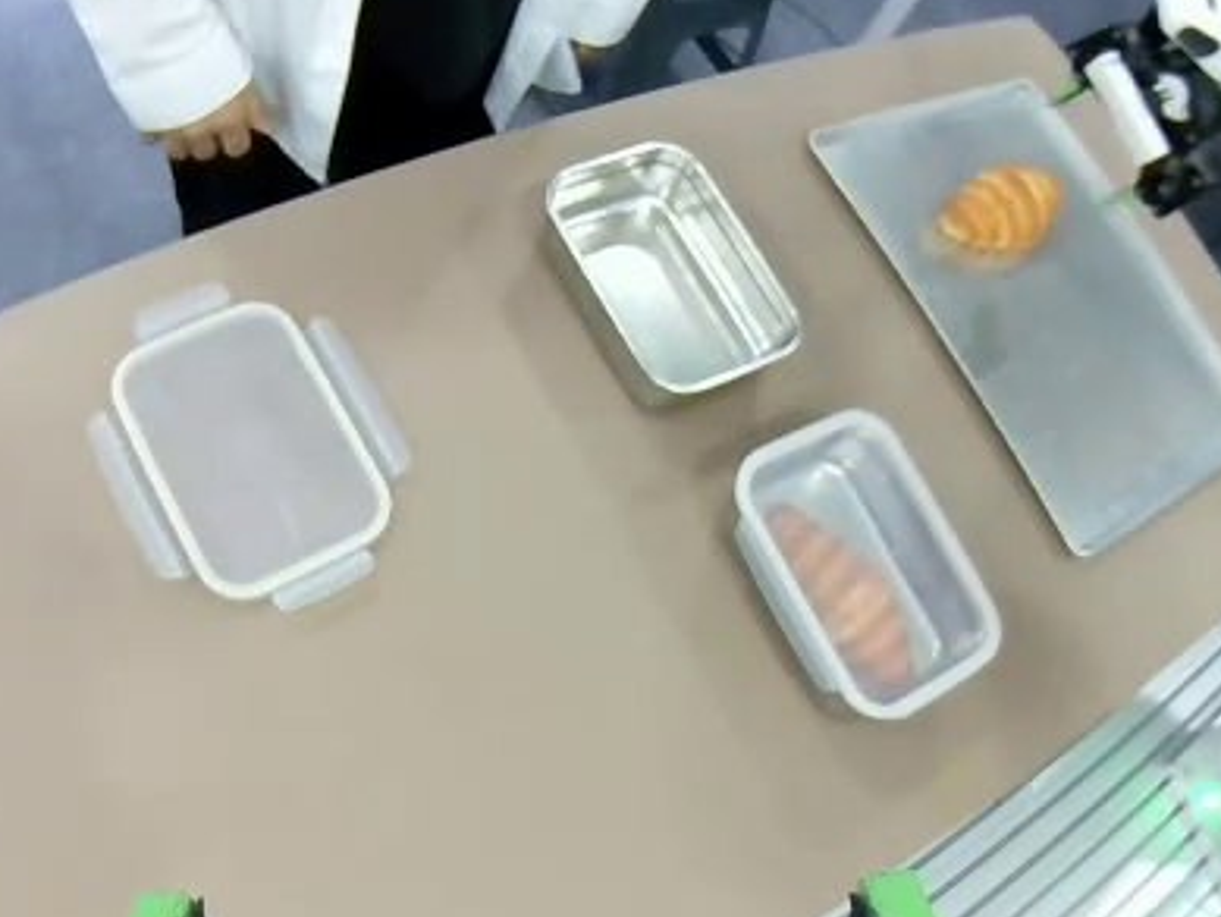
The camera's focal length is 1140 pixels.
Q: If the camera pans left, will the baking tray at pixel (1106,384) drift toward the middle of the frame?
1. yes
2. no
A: 2
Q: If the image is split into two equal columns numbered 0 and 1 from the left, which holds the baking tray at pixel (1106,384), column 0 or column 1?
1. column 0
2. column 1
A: 2
